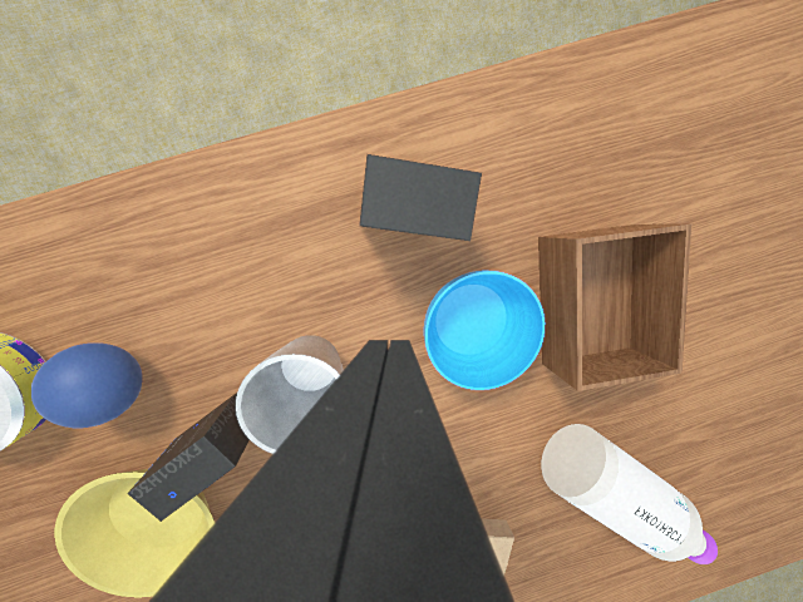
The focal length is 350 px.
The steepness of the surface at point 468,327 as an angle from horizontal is 0 deg.
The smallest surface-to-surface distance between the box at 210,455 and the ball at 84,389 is 4.2 cm.
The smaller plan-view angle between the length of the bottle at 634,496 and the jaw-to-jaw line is 37 deg.
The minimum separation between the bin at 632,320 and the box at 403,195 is 8.0 cm.
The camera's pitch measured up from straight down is 14 deg.
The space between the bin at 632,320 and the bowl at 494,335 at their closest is 1.7 cm.
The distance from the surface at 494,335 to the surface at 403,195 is 15.5 cm.
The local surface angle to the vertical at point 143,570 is 33 deg.
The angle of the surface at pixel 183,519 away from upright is 90 deg.
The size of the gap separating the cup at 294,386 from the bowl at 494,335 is 6.0 cm.
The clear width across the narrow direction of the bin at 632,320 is 7.6 cm.
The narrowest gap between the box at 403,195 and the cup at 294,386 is 8.2 cm.
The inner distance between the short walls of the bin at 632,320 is 10.4 cm.
